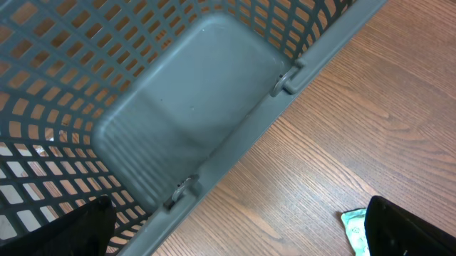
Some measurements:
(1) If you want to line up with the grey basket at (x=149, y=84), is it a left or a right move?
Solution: Left.
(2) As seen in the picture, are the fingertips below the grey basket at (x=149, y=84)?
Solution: Yes.
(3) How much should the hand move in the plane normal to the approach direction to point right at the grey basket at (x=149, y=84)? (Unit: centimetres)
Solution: 15.5 cm to the left; 4.8 cm down.
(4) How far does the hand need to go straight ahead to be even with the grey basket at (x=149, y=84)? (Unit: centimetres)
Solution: ~37.0 cm.
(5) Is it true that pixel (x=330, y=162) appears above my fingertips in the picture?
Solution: Yes.
